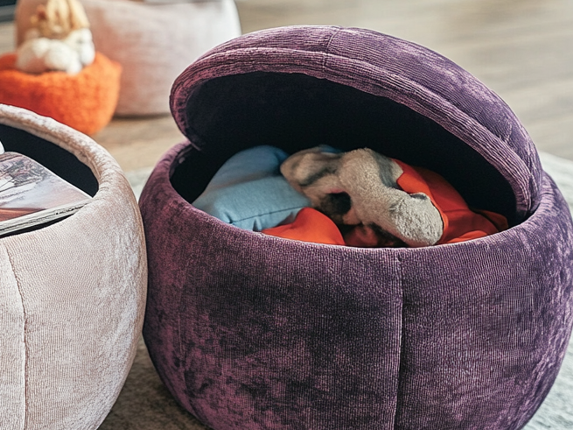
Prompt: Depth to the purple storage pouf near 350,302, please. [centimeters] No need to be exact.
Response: approximately 155 centimeters

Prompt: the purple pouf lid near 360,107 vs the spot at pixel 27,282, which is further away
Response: the purple pouf lid near 360,107

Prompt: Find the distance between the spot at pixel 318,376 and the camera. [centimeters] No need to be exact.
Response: approximately 157 centimeters

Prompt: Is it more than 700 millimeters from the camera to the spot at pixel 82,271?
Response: yes

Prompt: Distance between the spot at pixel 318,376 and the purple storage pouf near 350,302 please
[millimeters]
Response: approximately 84 millimeters

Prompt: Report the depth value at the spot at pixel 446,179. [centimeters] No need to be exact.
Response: approximately 179 centimeters

